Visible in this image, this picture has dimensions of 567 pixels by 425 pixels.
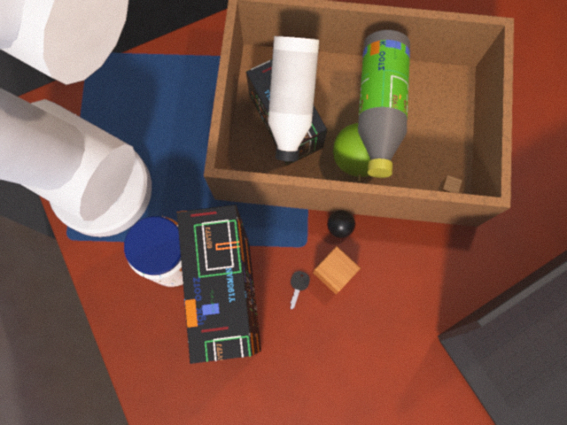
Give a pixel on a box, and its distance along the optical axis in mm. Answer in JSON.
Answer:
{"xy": [217, 285], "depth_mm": 565}

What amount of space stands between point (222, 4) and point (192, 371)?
3.049ft

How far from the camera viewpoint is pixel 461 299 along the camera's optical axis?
30.97 inches

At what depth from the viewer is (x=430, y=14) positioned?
2.459ft

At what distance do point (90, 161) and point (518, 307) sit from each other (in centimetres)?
58.7

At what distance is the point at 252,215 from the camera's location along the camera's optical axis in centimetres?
81.2

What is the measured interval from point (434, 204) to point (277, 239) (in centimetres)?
22.4

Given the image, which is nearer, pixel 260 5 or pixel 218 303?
pixel 218 303

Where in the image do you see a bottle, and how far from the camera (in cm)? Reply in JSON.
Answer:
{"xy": [291, 93], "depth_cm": 68.7}

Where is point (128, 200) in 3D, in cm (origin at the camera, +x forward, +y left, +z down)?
(78.1, 21.4, -1.7)

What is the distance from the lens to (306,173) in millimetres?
823

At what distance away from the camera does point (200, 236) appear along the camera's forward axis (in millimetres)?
576

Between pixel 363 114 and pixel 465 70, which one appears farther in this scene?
pixel 465 70

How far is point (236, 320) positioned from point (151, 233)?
7.24 inches

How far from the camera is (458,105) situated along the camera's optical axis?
846 millimetres

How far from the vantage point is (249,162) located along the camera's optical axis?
0.83 m

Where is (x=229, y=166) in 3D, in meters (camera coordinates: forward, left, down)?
(0.825, 0.080, -0.067)

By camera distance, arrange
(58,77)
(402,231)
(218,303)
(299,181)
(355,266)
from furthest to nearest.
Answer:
1. (402,231)
2. (355,266)
3. (299,181)
4. (218,303)
5. (58,77)

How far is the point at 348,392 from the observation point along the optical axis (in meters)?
0.76
